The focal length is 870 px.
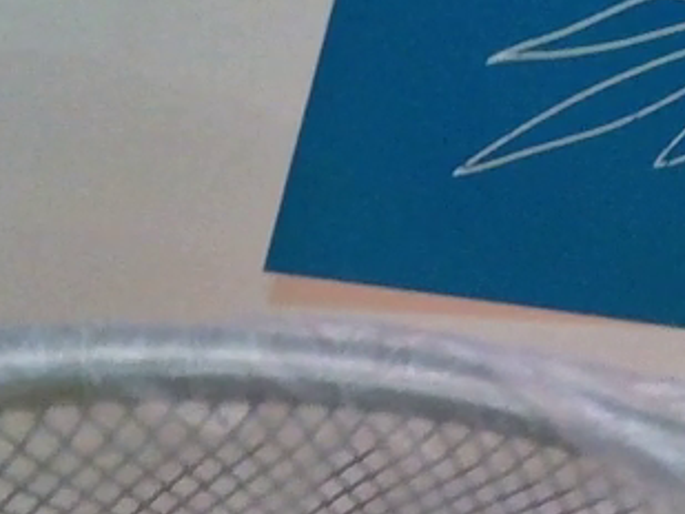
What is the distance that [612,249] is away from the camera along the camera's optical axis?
0.364 metres

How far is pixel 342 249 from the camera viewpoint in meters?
0.349

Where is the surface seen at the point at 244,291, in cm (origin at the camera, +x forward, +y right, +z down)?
(35.7, -3.8, 1.4)

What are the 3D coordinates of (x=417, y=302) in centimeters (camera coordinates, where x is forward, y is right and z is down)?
(37.0, 3.2, 2.0)

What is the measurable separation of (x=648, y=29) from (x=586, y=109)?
3.5 centimetres

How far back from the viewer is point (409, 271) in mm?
359

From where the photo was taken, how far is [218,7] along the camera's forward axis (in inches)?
11.23

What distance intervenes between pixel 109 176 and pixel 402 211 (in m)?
0.107

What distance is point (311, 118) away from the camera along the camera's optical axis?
0.312 m

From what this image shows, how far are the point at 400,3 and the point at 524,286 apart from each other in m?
0.139

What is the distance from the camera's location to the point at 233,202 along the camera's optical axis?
330mm

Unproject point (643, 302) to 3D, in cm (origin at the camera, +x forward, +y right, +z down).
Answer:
(38.5, 13.7, 2.0)

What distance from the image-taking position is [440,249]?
13.96 inches

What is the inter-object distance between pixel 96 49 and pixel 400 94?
9.9 centimetres

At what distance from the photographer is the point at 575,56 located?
0.307 meters

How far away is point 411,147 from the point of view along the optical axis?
323mm

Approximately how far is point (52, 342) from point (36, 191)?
0.236ft

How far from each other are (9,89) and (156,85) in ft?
0.148
